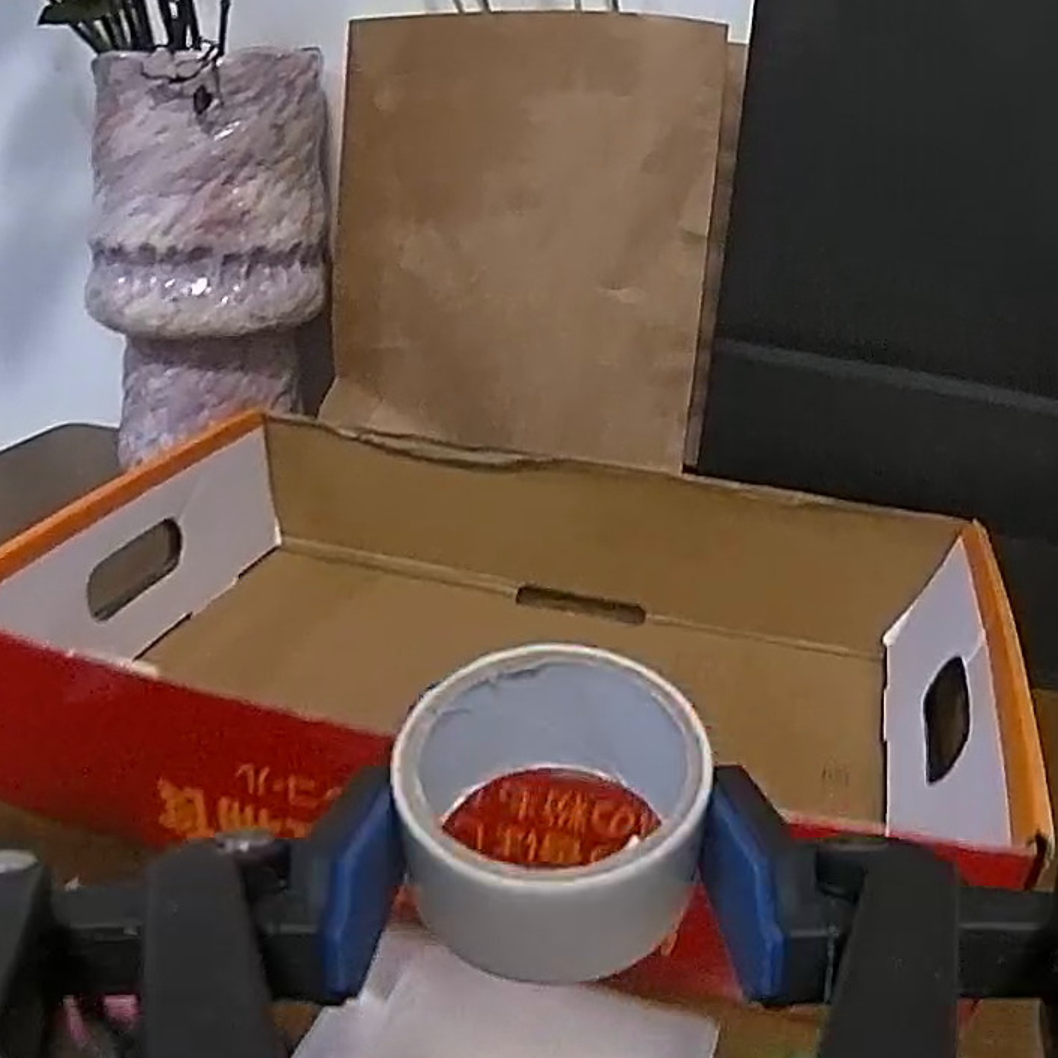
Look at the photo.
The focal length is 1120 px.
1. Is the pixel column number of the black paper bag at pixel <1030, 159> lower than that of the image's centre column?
no
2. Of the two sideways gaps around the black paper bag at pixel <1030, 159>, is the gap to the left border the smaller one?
no
